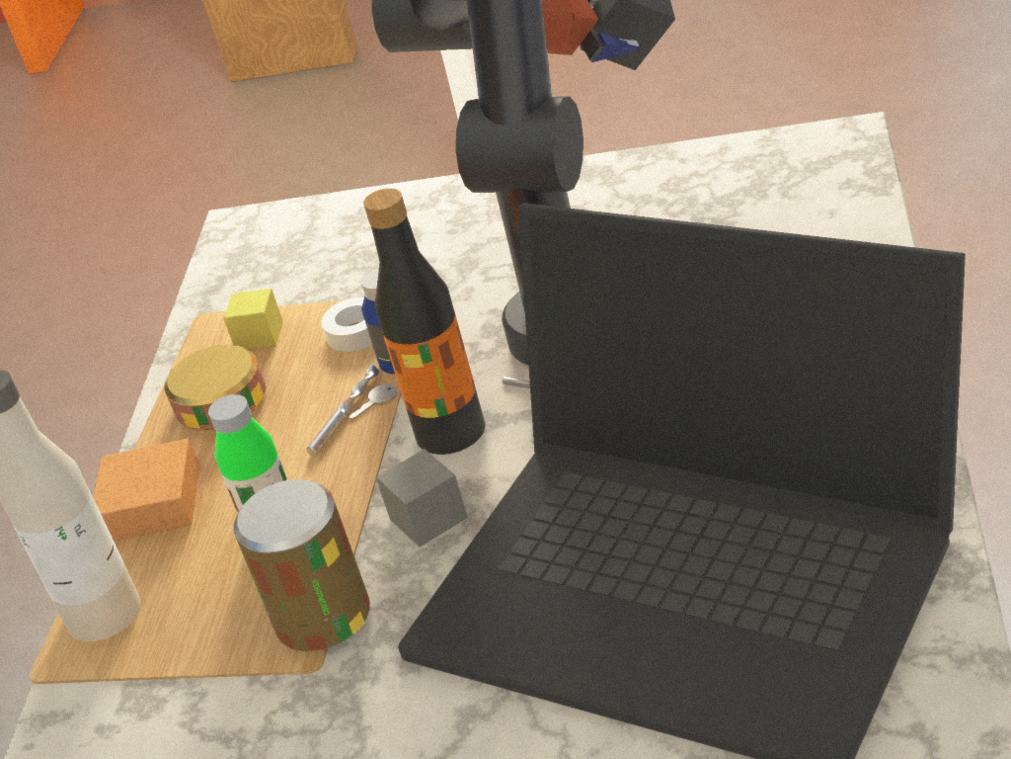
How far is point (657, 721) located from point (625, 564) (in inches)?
5.86

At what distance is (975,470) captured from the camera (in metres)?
2.548

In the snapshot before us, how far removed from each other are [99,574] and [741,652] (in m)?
0.482

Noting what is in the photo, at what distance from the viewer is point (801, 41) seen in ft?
12.244

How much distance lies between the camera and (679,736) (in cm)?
109.5

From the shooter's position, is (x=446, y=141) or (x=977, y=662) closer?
(x=977, y=662)

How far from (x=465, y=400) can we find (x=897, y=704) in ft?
1.449

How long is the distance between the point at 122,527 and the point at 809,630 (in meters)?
0.570

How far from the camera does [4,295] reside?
140.43 inches

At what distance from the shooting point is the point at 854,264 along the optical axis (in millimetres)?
1136

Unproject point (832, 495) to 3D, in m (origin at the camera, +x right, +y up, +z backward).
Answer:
(0.237, -0.084, -1.214)

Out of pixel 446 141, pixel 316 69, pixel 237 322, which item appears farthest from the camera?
pixel 316 69

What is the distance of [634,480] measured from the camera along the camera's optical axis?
128.8 centimetres

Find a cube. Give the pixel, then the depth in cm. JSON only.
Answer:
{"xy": [254, 319], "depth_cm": 153.3}

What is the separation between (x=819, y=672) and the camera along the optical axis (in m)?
1.102

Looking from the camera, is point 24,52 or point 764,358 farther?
point 24,52

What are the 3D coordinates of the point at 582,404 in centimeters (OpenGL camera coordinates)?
(5.9, -2.0, -129.9)

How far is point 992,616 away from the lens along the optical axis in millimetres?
1125
